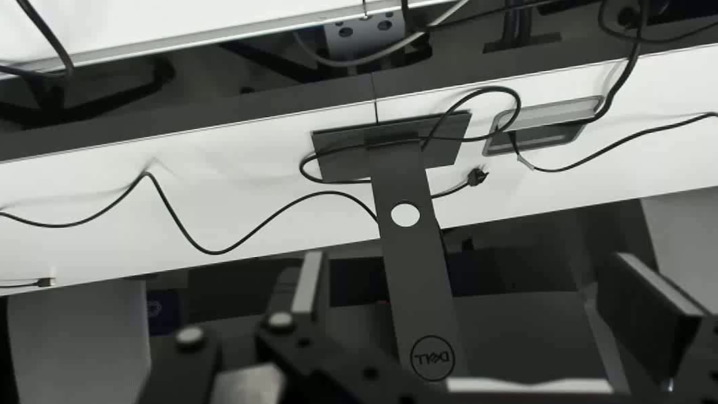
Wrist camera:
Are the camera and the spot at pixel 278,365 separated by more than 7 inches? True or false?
false
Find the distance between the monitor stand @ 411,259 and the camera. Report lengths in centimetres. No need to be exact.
about 63 centimetres
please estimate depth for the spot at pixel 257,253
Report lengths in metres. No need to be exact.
about 1.23 metres
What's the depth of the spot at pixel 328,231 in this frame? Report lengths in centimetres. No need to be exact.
about 114 centimetres
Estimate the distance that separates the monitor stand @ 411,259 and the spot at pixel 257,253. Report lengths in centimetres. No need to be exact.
about 68 centimetres
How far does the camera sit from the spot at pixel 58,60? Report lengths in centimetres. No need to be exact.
about 51 centimetres
